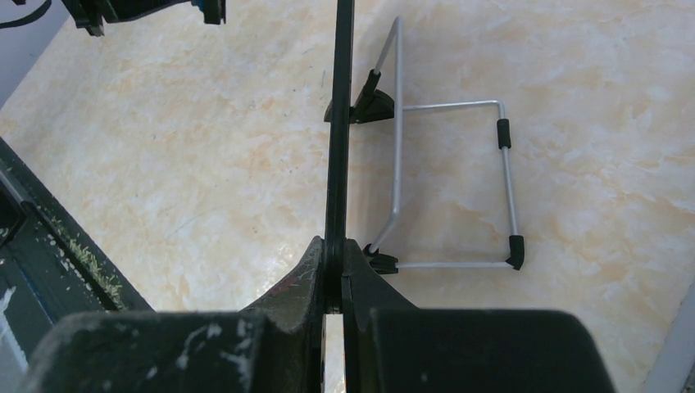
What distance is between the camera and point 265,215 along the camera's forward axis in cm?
38.5

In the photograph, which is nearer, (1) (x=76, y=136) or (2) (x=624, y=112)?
(2) (x=624, y=112)

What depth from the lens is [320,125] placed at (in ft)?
1.304

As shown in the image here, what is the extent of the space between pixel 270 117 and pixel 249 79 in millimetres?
81

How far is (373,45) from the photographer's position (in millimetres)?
407

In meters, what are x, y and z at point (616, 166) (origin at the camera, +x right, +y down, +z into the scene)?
(0.209, -0.025, 0.272)

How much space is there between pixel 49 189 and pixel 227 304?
1.432 feet

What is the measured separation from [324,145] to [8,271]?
52.6 centimetres

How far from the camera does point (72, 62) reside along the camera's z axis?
0.693 metres

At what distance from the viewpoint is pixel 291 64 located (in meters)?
0.449

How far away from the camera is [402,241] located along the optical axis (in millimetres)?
318

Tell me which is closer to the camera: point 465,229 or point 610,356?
point 610,356

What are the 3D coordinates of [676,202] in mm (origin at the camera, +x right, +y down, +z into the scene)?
(235, 3, 250)

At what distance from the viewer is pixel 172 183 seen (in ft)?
1.514

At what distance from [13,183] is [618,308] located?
879 millimetres

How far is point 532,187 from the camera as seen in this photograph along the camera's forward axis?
0.291m

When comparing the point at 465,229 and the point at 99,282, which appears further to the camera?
the point at 99,282
